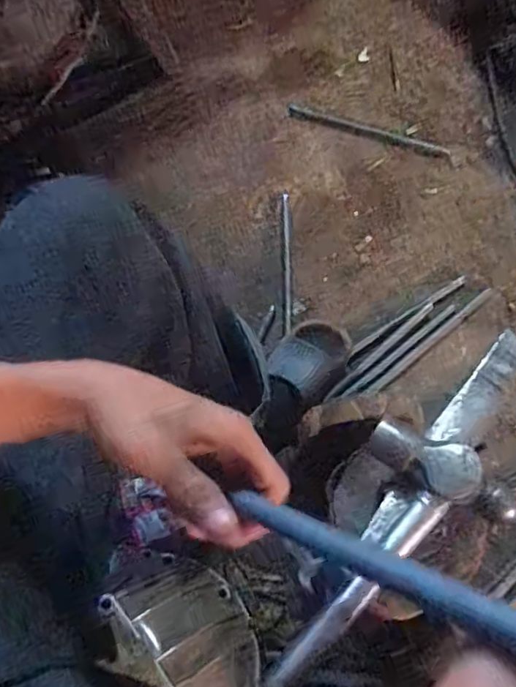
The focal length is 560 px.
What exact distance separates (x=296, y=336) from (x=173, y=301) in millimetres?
249

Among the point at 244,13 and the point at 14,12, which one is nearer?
the point at 14,12

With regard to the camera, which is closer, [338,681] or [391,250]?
[338,681]

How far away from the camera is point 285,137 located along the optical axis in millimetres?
1151

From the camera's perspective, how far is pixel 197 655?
0.655m

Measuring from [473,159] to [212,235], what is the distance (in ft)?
1.705

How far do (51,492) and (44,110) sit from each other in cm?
96.3

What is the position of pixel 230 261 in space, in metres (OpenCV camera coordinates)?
(-0.045, -0.145, 1.045)

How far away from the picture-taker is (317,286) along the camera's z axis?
39.57 inches

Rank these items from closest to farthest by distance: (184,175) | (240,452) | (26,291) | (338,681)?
(240,452), (338,681), (26,291), (184,175)

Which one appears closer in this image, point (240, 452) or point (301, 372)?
point (240, 452)

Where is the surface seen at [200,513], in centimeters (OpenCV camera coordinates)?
(-2.8, 8.7, 28.0)

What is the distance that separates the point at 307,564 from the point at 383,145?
2.648 ft

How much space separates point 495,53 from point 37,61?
0.937 metres

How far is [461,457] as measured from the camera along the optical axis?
18.21 inches

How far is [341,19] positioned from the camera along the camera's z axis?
4.217 ft

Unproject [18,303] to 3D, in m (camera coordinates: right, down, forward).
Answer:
(-0.277, -0.044, 0.692)

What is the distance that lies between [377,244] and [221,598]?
658mm

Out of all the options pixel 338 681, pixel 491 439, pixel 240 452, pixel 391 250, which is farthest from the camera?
pixel 391 250

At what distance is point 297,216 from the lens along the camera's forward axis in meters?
1.084

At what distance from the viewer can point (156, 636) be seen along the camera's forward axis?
661 millimetres

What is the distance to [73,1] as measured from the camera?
113.8 centimetres

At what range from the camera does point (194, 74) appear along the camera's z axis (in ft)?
3.928
